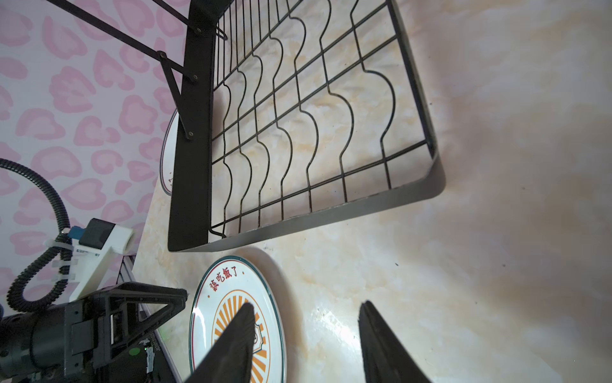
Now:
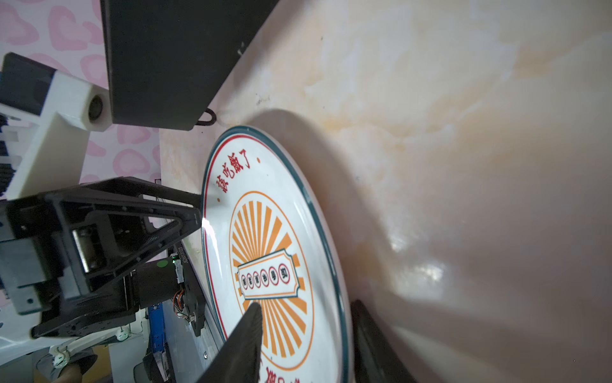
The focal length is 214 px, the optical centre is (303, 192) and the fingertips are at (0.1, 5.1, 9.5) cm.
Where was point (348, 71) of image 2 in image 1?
[316, 259]
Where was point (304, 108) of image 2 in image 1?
[293, 265]
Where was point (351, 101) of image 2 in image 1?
[316, 273]
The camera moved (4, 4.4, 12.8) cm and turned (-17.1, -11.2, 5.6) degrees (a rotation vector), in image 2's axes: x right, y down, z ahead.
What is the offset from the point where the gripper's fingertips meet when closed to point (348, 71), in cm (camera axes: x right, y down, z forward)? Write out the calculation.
Match in image 1: (316, 259)
Lens distortion: small, but non-square pixels can throw off triangulation
Depth by eye: about 9.4 cm
Right of the camera: about 2.0 cm
Down from the camera: about -5.0 cm
From the fingertips = (right, down, depth) - fingertips = (2.0, -5.0, 9.4) - (0.1, 5.1, 9.5) = (1.9, -10.1, -0.1) cm
Is that point where the fingertips would close? no
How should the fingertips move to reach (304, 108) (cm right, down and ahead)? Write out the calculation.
Match in image 1: (293, 265)
Lens distortion: small, but non-square pixels can throw off triangulation
Depth by eye: about 11.8 cm
Right of the camera: about 0.0 cm
Down from the camera: about -4.3 cm
From the fingertips = (right, down, depth) - fingertips = (0.0, -4.3, 11.8) - (0.1, 5.1, 9.5) = (-0.1, -9.4, 2.3) cm
Is that point where the fingertips would close? no
